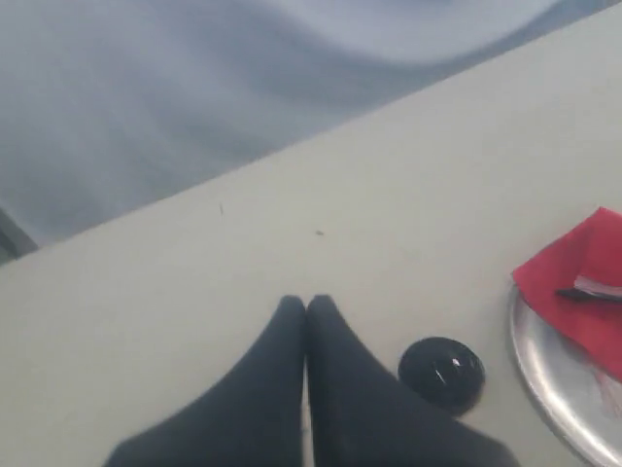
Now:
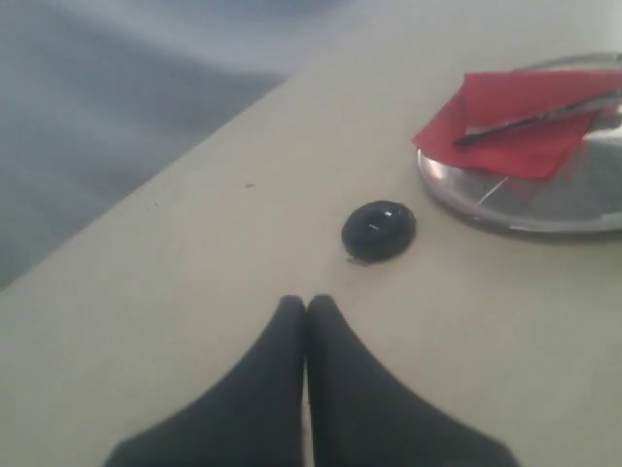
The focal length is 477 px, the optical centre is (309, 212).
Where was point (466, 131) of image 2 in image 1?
[576, 283]
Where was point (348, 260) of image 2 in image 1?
hidden
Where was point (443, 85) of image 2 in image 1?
[566, 194]
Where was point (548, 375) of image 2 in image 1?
out of view
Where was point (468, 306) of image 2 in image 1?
out of view
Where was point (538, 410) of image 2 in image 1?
out of view
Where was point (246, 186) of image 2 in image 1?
[316, 228]
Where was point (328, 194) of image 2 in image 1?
[398, 285]
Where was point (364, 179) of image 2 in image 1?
[443, 286]
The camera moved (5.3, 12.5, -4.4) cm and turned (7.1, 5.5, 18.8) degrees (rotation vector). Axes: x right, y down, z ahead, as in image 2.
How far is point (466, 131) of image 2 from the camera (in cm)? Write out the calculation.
In image 1: (576, 283)
Lens distortion: small
Without the rotation = (576, 283) rotated by (-7.1, -5.5, -18.8) degrees = (540, 258)
Disparity in y = 258 - 131 = 127 px
Pixels from centre = 258 - 212 = 46 px
Depth = (focal length × move down - pixels from centre × move ahead) / disparity = (477 × 12.5 - 46 × (-4.4)) / 127 = (5962.5 - (-202.4)) / 127 = 6164.9 / 127 = 48.5 cm
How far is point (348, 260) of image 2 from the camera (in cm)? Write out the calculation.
In image 1: hidden, so can't triangulate
Depth by eye ≈ 42.4 cm
